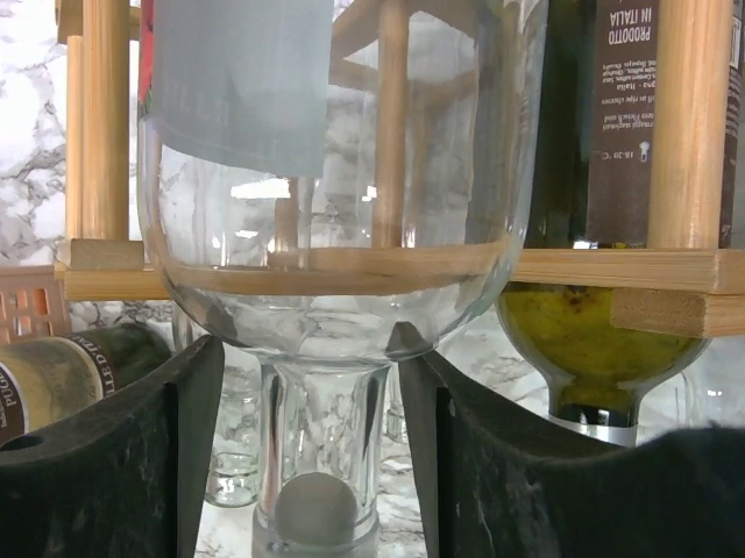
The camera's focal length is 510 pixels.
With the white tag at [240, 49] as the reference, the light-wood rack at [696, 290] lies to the right in the picture.
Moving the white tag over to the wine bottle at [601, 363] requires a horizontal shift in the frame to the right.
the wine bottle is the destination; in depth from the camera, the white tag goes farther
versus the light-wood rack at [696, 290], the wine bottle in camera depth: farther
